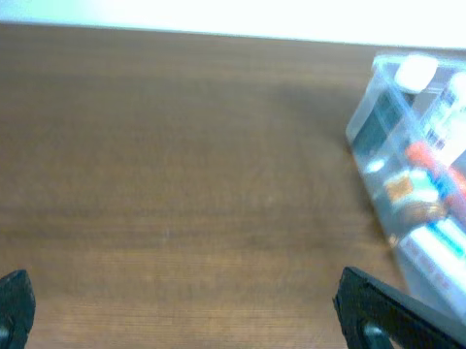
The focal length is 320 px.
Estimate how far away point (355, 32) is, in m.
0.57
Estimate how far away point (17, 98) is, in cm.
41.1
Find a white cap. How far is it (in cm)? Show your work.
Position in the image: (415, 74)
Opposite edges: (405, 91), (425, 55)
Size in pixels = √((425 - 405)² + (91 - 55)²) = 41 px
Real size ≈ 4.0 cm
Distance = focal length · real size / size in pixels = 320 · 4.0 / 41 = 31.2 cm
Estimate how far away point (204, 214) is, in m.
0.32
